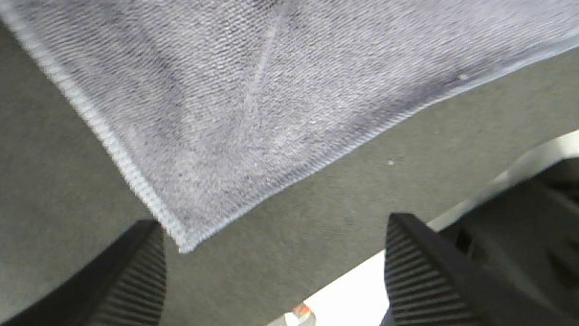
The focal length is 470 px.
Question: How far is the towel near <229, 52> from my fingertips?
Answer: 7.6 cm.

